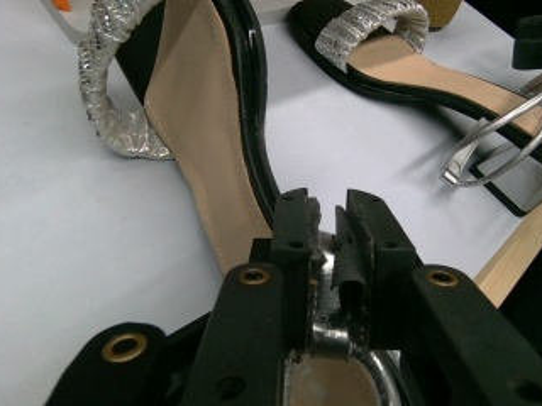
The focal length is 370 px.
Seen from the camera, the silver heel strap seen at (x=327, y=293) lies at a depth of 87 mm.
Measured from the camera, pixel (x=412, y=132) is 268 mm away.
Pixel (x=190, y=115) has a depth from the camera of 172 mm.
